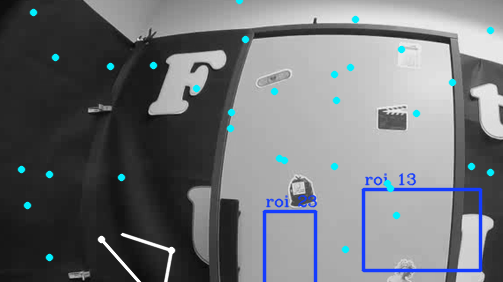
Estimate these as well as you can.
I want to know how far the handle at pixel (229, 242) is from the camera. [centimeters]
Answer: 42.8 cm
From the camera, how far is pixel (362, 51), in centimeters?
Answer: 45.2 cm
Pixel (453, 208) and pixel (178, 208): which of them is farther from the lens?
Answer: Pixel (178, 208)
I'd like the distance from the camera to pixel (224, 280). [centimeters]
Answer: 41.6 cm
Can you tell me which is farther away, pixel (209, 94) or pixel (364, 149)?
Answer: Pixel (209, 94)
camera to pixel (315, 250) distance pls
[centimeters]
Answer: 38.2 cm
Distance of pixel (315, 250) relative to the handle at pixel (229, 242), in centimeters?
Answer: 13.6 cm
